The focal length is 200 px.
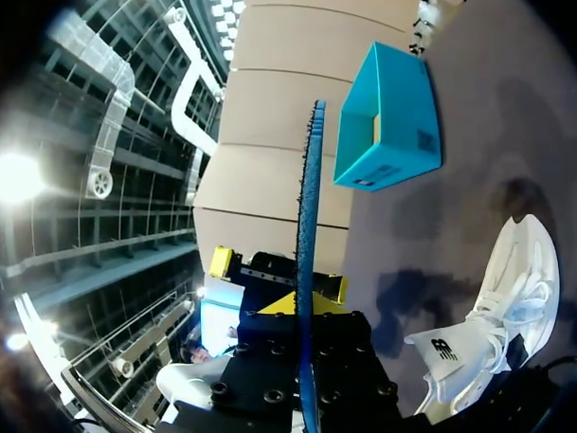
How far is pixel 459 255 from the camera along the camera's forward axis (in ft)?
0.73

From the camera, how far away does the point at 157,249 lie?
6.14 metres

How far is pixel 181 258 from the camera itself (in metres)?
7.23

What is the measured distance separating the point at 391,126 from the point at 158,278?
7908 mm

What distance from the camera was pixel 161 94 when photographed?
437.6 cm

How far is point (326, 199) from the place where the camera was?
1678 millimetres

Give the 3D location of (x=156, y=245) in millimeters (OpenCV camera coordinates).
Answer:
(-4995, 1067, 6286)

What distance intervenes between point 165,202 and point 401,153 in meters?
7.83

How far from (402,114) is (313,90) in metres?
1.70

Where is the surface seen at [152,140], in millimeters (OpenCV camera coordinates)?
(-4326, -2360, 4857)

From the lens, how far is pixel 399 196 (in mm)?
450

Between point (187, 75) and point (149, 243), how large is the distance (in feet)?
18.70

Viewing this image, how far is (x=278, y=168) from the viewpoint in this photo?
1.79 meters

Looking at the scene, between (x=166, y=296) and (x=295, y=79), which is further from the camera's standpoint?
(x=166, y=296)

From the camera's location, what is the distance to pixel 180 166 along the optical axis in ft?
21.68

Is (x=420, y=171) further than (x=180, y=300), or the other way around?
(x=180, y=300)

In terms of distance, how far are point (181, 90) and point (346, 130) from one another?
20.476ft

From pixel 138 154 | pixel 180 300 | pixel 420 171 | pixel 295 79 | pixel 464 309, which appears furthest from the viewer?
pixel 180 300

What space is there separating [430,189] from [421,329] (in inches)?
10.86

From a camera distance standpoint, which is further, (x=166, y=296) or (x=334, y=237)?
(x=166, y=296)

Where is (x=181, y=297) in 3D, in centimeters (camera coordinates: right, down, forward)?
(-466.1, 343.0, 716.4)

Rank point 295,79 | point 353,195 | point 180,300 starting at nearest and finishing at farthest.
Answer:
point 353,195, point 295,79, point 180,300

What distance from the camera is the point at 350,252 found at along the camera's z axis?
795mm
